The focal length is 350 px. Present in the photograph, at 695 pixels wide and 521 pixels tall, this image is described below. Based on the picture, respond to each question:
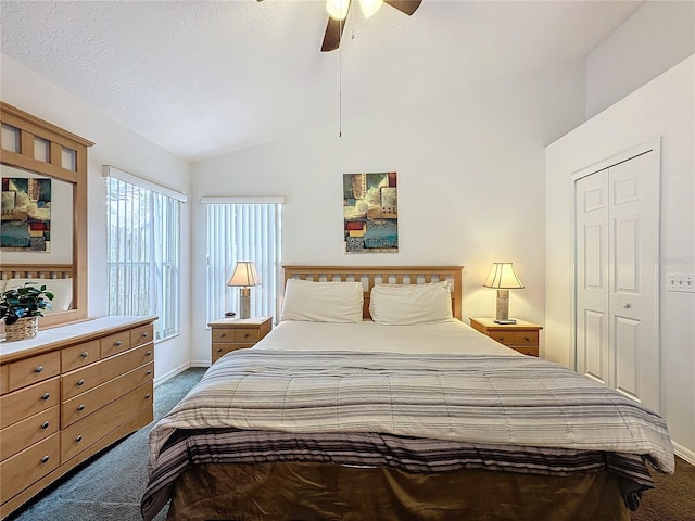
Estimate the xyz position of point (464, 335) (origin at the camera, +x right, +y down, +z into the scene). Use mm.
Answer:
(866, 560, 2609)

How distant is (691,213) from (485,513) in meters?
2.10

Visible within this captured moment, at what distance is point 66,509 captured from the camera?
168 centimetres

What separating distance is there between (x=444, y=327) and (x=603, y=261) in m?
1.38

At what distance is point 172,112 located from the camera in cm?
284

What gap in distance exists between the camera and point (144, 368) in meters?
2.48

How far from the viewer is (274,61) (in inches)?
98.0

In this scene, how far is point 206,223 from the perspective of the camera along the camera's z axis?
3881 mm

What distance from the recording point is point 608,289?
279 cm

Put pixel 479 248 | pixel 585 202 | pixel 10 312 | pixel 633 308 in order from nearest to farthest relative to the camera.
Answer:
pixel 10 312 < pixel 633 308 < pixel 585 202 < pixel 479 248

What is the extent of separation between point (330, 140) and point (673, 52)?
2856 millimetres

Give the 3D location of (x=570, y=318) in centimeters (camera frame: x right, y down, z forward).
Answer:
(208, 54, 327)

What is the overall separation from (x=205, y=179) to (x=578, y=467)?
12.9ft

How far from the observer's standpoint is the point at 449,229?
3.67 m

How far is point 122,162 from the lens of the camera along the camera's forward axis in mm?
2873

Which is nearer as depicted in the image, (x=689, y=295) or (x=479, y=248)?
(x=689, y=295)

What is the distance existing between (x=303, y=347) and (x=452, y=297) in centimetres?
193

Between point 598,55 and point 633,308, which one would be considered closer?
point 633,308

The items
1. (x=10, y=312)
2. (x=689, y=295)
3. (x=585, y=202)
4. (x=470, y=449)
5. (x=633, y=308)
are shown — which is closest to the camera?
(x=470, y=449)

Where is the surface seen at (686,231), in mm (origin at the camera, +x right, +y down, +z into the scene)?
(2053, -174, 2127)

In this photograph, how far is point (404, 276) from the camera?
366 centimetres

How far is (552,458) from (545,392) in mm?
242

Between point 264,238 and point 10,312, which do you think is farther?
point 264,238
